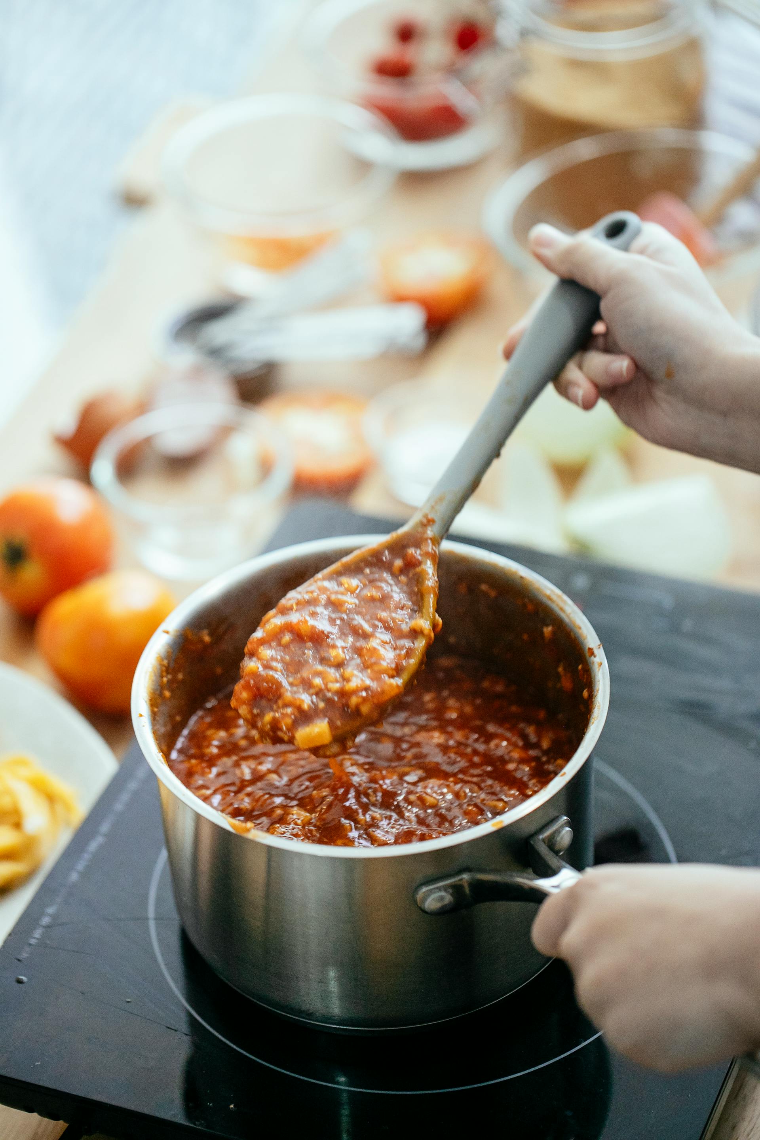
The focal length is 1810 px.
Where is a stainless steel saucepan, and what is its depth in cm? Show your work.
Location: (392, 892)
Edges: (327, 1025), (447, 543)
Span in pixels = √((447 - 327)² + (1025 - 543)²) = 497 px
Actual span ≈ 16.2 cm
Distance from the camera = focal length × actual span / span in pixels = 1810 × 16.2 / 497 = 59.0 cm
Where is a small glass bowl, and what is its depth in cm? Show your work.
Location: (278, 178)
Edges: (183, 205), (394, 141)
Span in pixels = √((394 - 183)² + (205 - 141)²) = 220 px
Actual span ≈ 13.0 cm
Distance from the camera = focal length × actual span / span in pixels = 1810 × 13.0 / 220 = 107.0 cm
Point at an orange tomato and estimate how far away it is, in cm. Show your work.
Location: (103, 635)
Edges: (70, 688), (141, 570)
Span in pixels = √((141 - 70)² + (688 - 570)²) = 138 px
Actual span ≈ 6.1 cm
Distance from the camera = focal length × actual span / span in pixels = 1810 × 6.1 / 138 = 80.0 cm
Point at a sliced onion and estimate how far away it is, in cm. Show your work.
Location: (656, 527)
Edges: (565, 521), (730, 531)
Span in pixels = √((730 - 565)² + (531 - 521)²) = 165 px
Actual span ≈ 7.5 cm
Distance from the camera = focal length × actual span / span in pixels = 1810 × 7.5 / 165 = 82.3 cm
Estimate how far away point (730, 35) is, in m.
1.104
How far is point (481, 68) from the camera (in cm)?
105.0
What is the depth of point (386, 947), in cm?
57.7
